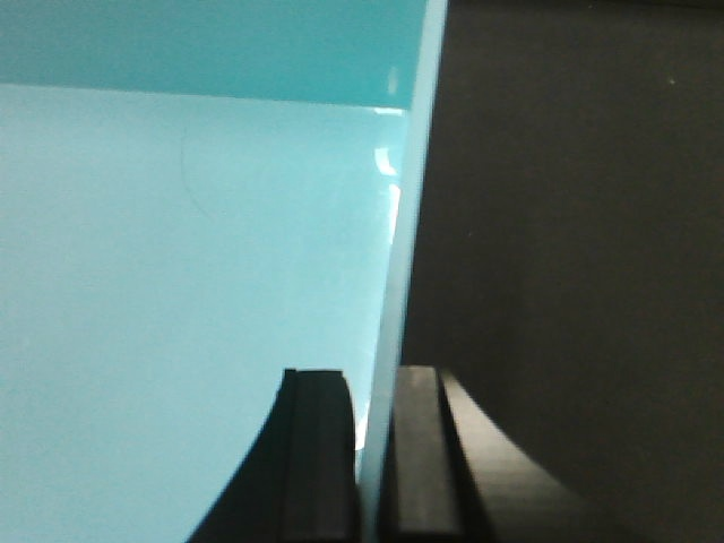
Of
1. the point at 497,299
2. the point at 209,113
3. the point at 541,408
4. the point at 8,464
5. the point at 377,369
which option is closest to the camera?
the point at 377,369

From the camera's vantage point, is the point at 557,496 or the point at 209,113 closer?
the point at 557,496

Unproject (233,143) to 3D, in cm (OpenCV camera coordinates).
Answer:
(-5.3, -4.5, 23.0)

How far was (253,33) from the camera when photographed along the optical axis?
21.1cm

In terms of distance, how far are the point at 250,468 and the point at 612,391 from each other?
1.471 ft

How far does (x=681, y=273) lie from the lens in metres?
0.523

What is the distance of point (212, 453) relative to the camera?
7.95 inches

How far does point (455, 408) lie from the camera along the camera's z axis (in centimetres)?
9.9

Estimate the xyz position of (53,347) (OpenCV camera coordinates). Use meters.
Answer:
(-0.116, 0.035, 0.212)

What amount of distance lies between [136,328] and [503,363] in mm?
346

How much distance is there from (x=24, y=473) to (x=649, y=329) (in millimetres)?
472

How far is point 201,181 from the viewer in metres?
0.225

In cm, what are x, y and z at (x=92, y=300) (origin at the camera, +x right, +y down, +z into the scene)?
(-10.2, 1.8, 21.4)

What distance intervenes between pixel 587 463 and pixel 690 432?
85mm

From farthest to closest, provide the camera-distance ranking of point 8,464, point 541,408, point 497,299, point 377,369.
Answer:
point 497,299 > point 541,408 > point 8,464 > point 377,369

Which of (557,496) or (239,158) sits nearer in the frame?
(557,496)

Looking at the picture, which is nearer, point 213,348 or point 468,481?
point 468,481

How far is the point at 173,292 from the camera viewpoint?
21.3 centimetres

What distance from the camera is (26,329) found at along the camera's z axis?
0.215m

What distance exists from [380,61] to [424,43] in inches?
2.74

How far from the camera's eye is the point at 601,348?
485mm

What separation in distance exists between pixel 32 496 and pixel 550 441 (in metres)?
0.366

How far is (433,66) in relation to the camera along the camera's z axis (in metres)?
0.142
